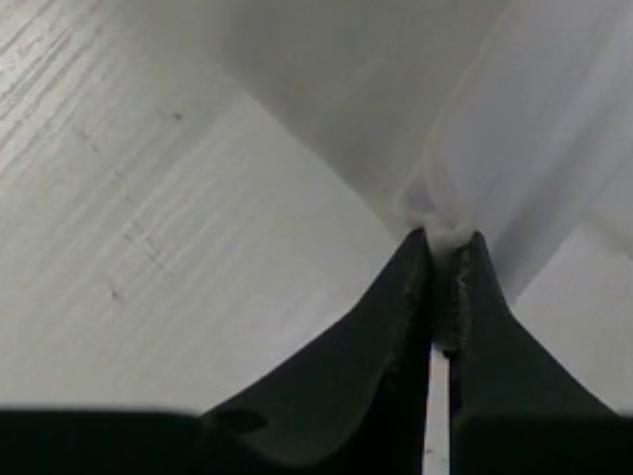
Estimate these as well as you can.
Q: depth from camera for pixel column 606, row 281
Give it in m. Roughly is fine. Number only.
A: 0.26
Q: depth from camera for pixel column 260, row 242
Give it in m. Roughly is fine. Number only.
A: 0.24
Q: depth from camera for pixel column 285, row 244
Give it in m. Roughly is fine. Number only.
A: 0.25
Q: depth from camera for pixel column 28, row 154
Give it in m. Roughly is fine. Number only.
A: 0.23
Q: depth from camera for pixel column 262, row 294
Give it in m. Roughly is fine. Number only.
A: 0.25
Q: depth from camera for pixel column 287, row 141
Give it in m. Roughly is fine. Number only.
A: 0.23
